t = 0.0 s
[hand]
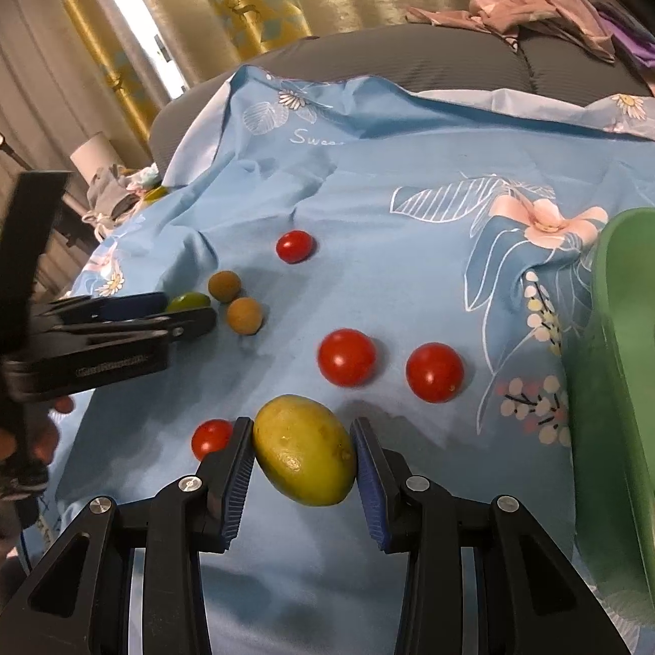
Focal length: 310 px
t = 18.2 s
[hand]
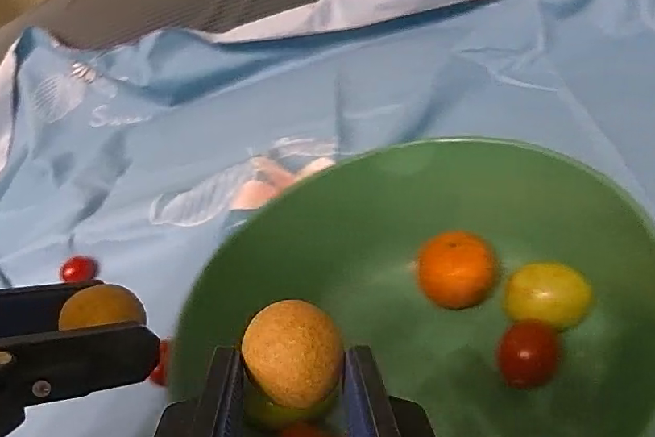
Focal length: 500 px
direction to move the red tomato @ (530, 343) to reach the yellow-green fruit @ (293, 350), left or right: left
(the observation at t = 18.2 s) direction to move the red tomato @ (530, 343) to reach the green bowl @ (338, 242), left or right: left
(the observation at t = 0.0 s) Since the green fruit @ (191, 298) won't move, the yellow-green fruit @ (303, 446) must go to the left in the image to meet it.
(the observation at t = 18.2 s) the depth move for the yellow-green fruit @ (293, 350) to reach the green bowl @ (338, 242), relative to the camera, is farther
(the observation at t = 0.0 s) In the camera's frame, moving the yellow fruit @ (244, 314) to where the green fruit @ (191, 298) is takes 2 inches left, 1 inch up and 1 inch forward.
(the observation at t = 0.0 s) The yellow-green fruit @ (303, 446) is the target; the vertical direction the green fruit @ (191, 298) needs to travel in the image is down.
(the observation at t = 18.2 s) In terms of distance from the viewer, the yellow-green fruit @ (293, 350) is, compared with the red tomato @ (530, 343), closer.
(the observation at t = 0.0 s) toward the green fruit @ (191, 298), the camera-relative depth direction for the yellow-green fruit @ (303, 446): farther
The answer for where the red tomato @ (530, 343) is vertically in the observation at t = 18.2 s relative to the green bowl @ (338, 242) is down.
